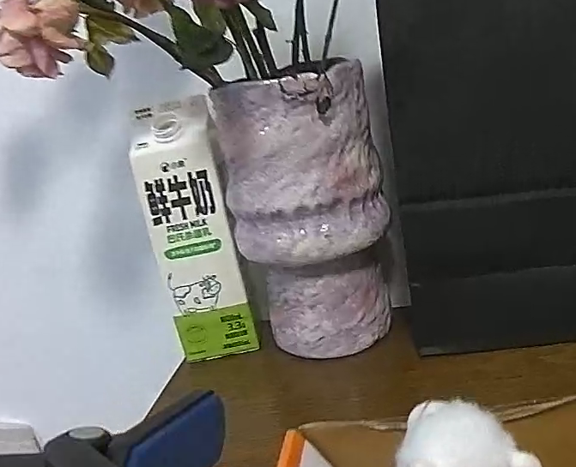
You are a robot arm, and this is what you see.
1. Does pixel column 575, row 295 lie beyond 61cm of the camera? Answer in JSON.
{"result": false}
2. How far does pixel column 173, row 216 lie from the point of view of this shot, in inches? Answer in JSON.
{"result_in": 21.8}
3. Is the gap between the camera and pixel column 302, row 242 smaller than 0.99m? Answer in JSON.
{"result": true}
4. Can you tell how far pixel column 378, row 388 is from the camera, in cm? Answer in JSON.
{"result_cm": 49.1}
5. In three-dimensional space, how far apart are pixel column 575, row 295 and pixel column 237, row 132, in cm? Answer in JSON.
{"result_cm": 29.7}
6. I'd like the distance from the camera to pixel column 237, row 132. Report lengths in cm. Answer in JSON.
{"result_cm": 49.5}
